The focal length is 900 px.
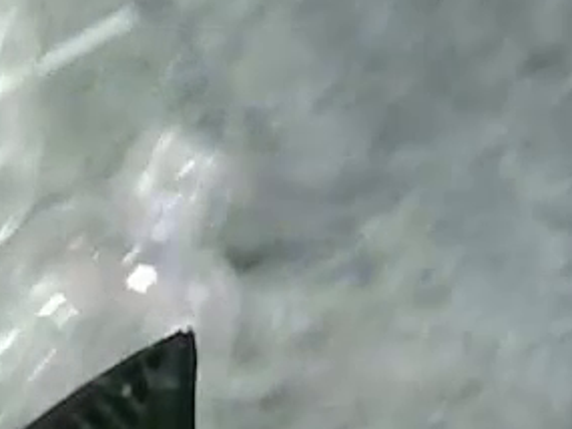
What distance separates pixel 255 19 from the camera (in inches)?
6.28

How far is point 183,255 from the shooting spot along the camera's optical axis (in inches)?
6.75

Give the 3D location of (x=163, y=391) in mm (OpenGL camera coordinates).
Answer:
(-16, -24, -120)

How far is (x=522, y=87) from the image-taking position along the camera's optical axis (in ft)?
0.520

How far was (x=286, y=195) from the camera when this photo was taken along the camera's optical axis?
167mm

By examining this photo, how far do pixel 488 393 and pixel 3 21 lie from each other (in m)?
0.114

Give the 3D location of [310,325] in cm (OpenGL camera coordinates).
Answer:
(0.5, -2.1, -17.3)

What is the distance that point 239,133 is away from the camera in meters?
0.165

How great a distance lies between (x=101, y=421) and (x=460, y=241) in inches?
3.15

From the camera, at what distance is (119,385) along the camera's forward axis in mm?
120

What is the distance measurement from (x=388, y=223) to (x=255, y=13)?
0.147ft

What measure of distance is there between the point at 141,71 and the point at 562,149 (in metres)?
0.076

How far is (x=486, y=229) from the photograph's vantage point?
16.5 cm

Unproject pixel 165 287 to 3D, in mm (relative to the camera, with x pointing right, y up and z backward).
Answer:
(-23, -14, -173)

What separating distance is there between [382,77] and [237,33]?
0.027 meters

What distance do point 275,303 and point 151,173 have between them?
34 mm

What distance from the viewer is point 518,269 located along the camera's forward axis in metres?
0.167

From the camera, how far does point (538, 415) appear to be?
174 millimetres
